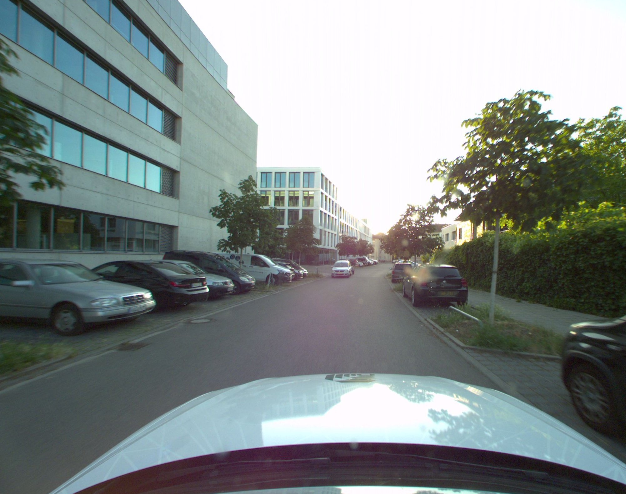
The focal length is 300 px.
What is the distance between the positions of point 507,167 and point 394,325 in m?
4.11

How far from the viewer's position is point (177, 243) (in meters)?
20.7

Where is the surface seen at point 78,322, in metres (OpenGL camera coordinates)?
(-4.48, -1.46, -6.39)

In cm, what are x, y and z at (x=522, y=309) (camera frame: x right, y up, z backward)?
(648, -191, -862)

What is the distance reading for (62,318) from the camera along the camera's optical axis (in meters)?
6.53

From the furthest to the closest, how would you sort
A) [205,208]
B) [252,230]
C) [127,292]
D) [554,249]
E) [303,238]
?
[303,238] → [205,208] → [252,230] → [554,249] → [127,292]

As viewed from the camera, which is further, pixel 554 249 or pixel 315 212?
pixel 315 212

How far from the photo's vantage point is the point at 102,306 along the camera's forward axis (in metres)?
6.55

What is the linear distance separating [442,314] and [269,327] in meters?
4.21

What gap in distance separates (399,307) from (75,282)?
858 centimetres

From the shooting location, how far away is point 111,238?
56975mm

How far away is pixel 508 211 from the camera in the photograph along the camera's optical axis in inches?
236

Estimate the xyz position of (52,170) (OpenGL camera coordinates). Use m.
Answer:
(-4.66, 1.35, -6.13)

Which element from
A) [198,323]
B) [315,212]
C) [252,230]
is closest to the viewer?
[198,323]

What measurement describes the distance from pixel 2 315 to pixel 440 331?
883cm

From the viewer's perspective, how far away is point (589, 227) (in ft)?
24.5

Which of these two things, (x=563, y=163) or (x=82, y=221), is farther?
(x=82, y=221)

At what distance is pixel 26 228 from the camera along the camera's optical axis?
1825 cm

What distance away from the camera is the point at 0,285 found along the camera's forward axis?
6882mm

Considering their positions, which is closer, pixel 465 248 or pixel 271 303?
pixel 271 303

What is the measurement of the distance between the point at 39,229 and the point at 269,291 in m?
13.6

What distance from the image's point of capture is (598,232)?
7061 mm

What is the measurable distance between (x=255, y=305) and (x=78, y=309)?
5.34 m
